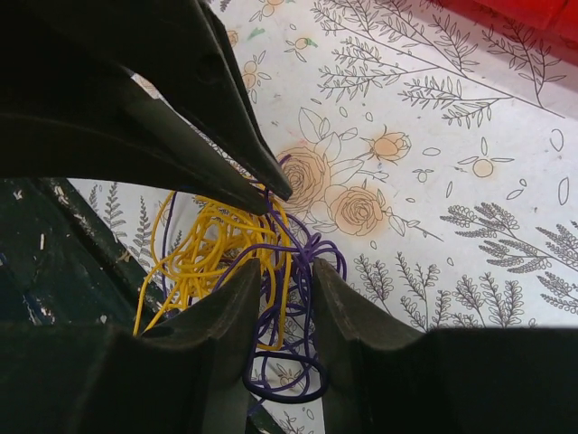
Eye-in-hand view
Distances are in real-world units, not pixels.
Please give distance of point (533, 218) from point (335, 53). 14.0 cm
Please give distance of point (349, 214) from point (548, 368). 16.2 cm
Please give distance of point (206, 73) from point (119, 174). 3.9 cm
Which is closer: point (335, 53), point (101, 133)? point (101, 133)
Figure out whether point (119, 174) or point (349, 214) is nearer the camera. point (119, 174)
Checking: how far is point (206, 73) from my camera right now? 9.3 cm
